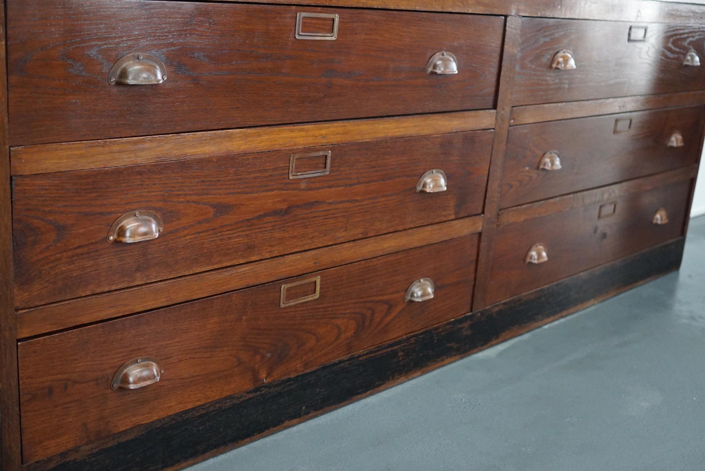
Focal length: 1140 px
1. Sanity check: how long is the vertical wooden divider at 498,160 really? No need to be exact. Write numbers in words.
sixty-three centimetres
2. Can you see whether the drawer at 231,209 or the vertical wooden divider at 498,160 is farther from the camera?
the vertical wooden divider
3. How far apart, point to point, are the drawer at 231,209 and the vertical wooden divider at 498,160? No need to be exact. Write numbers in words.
seventy-one centimetres
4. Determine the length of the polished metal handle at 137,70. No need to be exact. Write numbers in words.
nine centimetres
